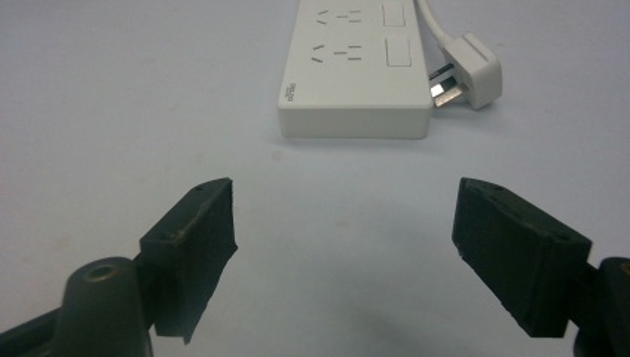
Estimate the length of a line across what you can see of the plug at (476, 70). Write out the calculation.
Actual span ~ 3.4 cm
Edges: (439, 70), (501, 70)
Apparent span = 501 - 439 = 62 px
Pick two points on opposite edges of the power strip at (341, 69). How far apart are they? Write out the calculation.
Actual span ~ 8.3 cm
Edges: (286, 69), (425, 69)
Apparent span = 425 - 286 = 139 px
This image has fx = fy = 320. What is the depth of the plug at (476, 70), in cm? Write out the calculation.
Distance = focal length * actual span / apparent span = 320 * 3.4 / 62 = 17.5 cm
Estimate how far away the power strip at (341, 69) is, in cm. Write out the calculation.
Distance = focal length * actual span / apparent span = 320 * 8.3 / 139 = 19.1 cm
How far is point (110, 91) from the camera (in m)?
0.241
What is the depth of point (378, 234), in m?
0.156
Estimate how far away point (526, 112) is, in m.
0.196
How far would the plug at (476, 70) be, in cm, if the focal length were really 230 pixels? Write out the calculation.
Distance = focal length * actual span / apparent span = 230 * 3.4 / 62 = 12.6 cm
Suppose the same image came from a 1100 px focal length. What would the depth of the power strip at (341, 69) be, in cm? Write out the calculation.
Distance = focal length * actual span / apparent span = 1100 * 8.3 / 139 = 65.7 cm
